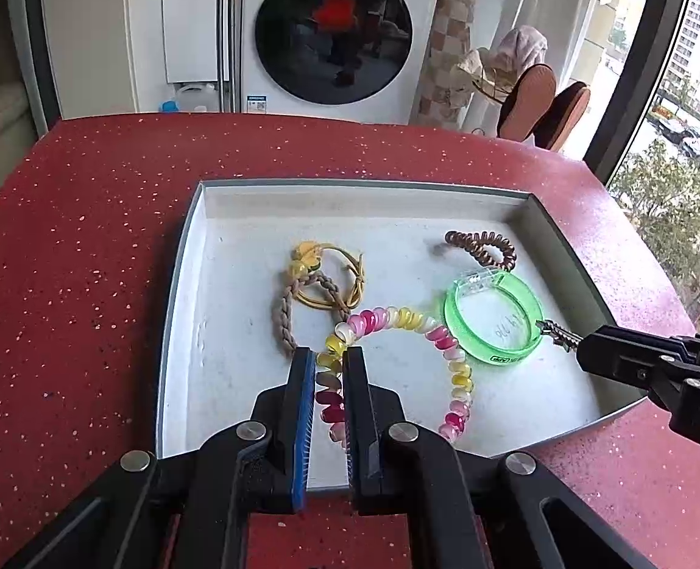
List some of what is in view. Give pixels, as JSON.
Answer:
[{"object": "pink-yellow bead bracelet", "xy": [448, 342]}]

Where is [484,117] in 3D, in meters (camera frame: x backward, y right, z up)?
(-1.196, 0.490, 0.592)

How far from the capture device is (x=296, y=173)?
33.4 centimetres

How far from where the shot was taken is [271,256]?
0.851 ft

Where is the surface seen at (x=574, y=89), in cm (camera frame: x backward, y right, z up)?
(-74.4, 58.5, 48.5)

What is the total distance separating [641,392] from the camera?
0.626ft

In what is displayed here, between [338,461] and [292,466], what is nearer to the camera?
[292,466]

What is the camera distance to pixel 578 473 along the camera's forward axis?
18.7 centimetres

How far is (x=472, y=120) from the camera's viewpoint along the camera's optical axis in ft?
4.048

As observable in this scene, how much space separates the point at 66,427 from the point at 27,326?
8.8cm

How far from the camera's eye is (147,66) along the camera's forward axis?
2.742 feet

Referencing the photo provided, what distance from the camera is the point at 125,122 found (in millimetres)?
366

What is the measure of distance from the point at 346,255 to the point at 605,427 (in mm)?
228

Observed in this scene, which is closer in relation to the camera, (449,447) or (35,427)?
(449,447)

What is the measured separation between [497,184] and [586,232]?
11.5 cm

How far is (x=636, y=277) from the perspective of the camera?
319mm

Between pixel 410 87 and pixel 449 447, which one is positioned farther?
pixel 410 87

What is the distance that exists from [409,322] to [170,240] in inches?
7.75
